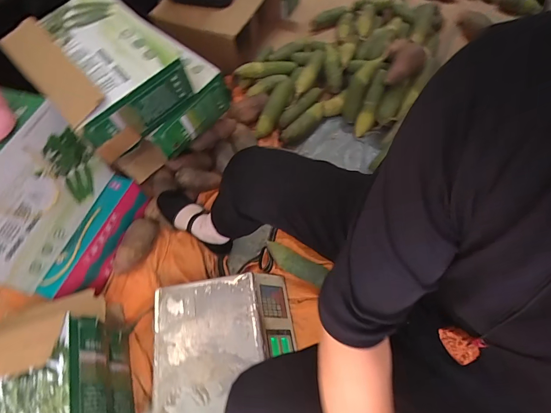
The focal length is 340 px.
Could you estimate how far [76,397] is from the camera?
1.776ft

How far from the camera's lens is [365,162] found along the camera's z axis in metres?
1.04

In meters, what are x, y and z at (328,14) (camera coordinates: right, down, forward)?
(0.221, -0.799, 1.402)

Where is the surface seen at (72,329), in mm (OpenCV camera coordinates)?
(-352, 214, 584)

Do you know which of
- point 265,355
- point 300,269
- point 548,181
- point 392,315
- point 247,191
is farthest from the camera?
point 300,269

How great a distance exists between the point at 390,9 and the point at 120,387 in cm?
151.5

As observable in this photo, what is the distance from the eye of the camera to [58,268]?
797 mm

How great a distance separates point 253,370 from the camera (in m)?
0.43

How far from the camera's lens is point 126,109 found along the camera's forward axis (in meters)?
0.72

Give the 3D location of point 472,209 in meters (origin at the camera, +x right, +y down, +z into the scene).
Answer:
(0.121, 0.002, 0.206)

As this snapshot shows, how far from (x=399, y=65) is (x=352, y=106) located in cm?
17.7

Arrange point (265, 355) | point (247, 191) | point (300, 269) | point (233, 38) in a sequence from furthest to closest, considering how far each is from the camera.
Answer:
1. point (233, 38)
2. point (300, 269)
3. point (265, 355)
4. point (247, 191)

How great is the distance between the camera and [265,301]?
2.577 ft

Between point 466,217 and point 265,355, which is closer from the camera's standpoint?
point 466,217

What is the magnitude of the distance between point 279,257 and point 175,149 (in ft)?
1.30

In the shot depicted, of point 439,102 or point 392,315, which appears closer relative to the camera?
point 439,102

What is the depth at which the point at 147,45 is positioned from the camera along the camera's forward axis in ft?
2.50

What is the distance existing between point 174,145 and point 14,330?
516 mm

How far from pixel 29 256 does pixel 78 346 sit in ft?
0.93

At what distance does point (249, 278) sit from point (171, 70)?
0.49 metres

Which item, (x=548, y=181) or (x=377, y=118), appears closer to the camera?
(x=548, y=181)

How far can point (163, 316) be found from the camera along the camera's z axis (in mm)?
747

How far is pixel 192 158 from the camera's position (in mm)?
1015
